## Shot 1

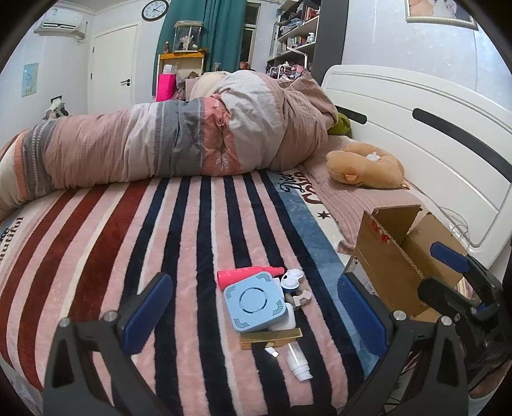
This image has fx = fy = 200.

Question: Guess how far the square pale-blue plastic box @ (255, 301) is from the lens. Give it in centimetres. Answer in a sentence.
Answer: It's 26.2 cm away.

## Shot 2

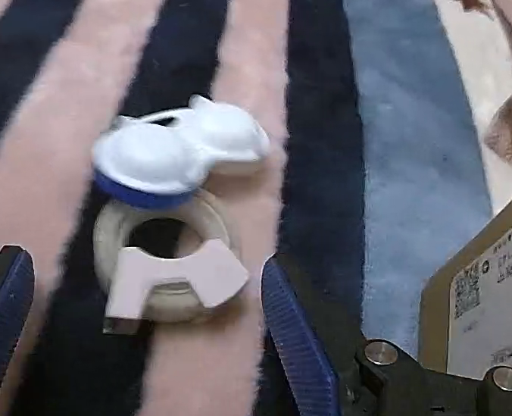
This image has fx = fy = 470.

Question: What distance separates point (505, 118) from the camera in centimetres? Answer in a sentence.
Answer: I'd say 20.0 cm.

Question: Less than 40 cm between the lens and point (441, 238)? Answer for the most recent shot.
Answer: yes

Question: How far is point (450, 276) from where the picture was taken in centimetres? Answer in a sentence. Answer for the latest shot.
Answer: I'd say 14.0 cm.

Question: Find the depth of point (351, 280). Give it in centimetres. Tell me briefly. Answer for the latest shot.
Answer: Close to 15.2 cm.

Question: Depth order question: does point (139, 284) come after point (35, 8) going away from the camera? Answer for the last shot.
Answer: no

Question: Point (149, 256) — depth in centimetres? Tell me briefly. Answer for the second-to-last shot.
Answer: 33.8 cm, roughly.

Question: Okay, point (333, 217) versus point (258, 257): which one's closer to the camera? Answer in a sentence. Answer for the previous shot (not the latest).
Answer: Point (258, 257) is nearer.

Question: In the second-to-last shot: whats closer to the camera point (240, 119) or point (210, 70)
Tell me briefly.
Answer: Point (240, 119).

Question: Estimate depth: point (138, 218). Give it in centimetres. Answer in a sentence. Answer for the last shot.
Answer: The depth is 13.3 cm.

